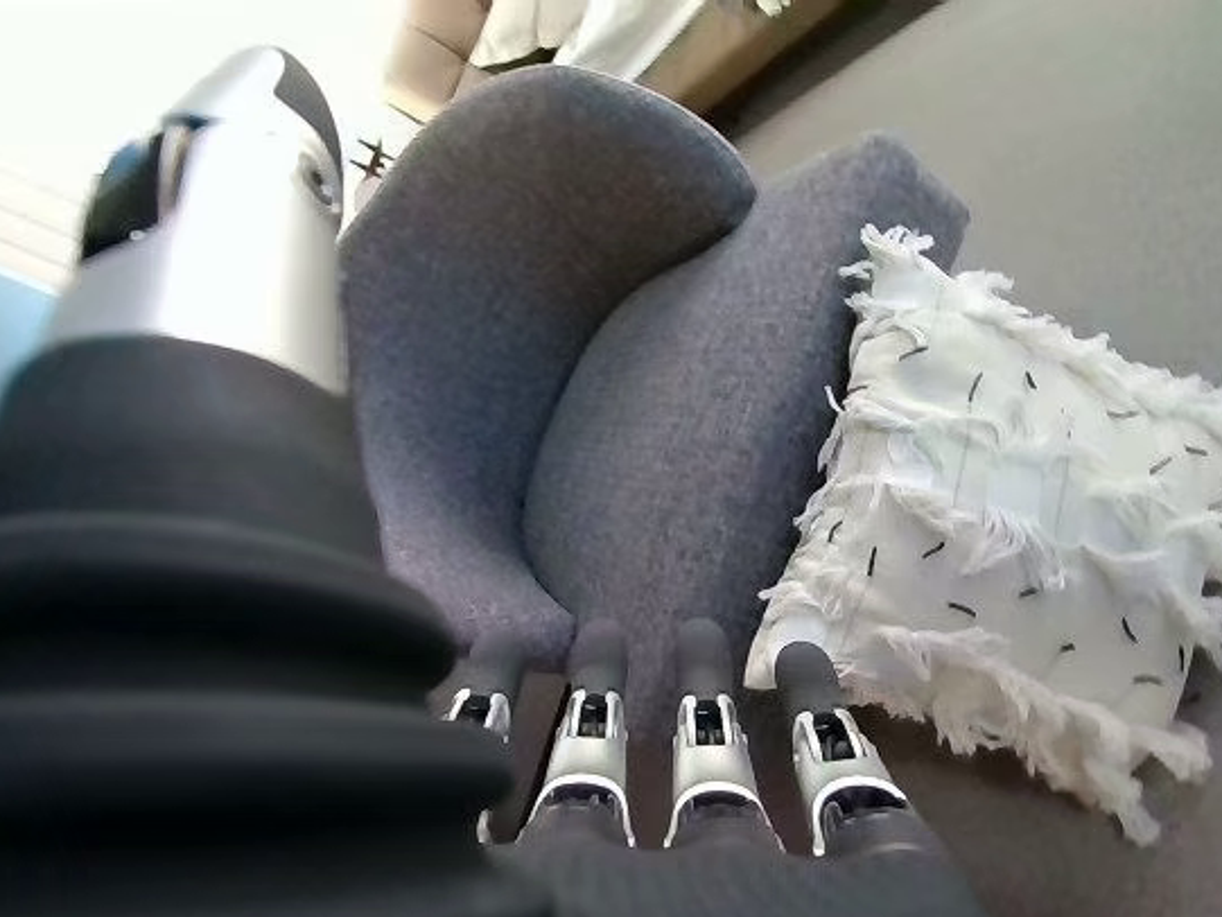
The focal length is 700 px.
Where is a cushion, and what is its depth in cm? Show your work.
Position in the image: (1017, 565)
Edges: (947, 742), (1105, 339)
Size in pixels = sqrt((1105 - 947)**2 + (742 - 339)**2) = 433 px
Real size ~ 36.3 cm
Depth = focal length * real size / size in pixels = 700 * 36.3 / 433 = 58.7 cm
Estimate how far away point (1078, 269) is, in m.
0.877
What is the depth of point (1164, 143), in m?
0.847
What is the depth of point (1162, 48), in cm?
89.6
